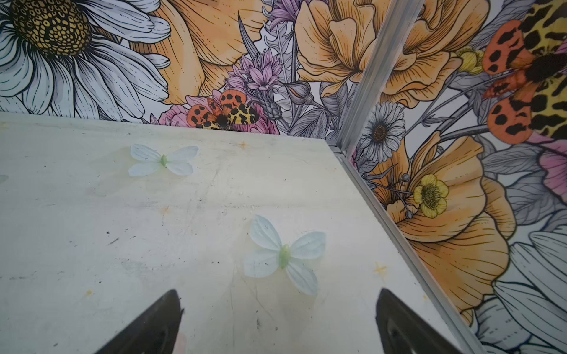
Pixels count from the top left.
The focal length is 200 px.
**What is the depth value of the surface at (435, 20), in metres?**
0.323 m

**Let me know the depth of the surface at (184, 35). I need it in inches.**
13.6 in

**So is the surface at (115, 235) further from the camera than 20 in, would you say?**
nope

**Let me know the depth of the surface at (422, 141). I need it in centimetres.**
34.1 cm

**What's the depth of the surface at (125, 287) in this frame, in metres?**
0.185 m

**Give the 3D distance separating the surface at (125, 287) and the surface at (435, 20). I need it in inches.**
21.3 in

